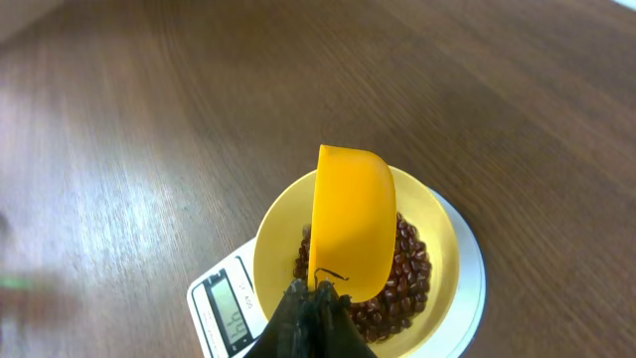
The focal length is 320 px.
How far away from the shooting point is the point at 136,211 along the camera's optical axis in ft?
1.18

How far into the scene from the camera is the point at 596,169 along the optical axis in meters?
0.24

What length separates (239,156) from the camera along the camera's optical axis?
0.35 metres

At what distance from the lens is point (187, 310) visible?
0.29 m

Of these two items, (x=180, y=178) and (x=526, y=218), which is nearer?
(x=526, y=218)

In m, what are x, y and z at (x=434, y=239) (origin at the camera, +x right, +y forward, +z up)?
(0.074, 0.199, -0.037)

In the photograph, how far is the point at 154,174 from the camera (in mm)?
377

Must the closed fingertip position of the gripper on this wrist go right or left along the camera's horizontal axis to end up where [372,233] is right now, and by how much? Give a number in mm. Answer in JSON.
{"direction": "right", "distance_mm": 19}

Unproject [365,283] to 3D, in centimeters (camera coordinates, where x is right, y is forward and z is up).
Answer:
(1.7, 10.7, -3.5)

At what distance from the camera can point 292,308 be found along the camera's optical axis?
0.07 m

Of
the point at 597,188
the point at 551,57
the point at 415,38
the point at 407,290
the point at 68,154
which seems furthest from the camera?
the point at 68,154

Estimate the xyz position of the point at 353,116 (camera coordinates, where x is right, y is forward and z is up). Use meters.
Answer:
(0.039, 0.333, 0.064)

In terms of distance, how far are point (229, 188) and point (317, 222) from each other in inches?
9.75

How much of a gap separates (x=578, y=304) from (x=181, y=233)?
0.33 metres

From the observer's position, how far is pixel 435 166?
28.3 cm

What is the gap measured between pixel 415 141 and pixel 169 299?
0.27 m

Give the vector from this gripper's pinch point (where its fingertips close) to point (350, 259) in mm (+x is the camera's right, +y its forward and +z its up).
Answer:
(12, 11, 9)

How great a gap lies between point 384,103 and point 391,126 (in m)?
0.03

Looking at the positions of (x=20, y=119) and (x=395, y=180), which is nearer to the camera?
(x=395, y=180)

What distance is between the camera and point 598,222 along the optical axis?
22.9 centimetres

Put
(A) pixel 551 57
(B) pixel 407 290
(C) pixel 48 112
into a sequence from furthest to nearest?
(C) pixel 48 112, (A) pixel 551 57, (B) pixel 407 290

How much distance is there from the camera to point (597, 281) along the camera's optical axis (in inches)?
8.43

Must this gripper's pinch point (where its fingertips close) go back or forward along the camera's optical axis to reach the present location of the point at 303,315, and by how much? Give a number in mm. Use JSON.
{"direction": "back", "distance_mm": 22}

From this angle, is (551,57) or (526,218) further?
(551,57)

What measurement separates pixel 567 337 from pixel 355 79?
0.936ft

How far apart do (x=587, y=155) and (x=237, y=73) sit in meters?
0.38

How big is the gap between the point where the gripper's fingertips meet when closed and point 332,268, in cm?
1.2
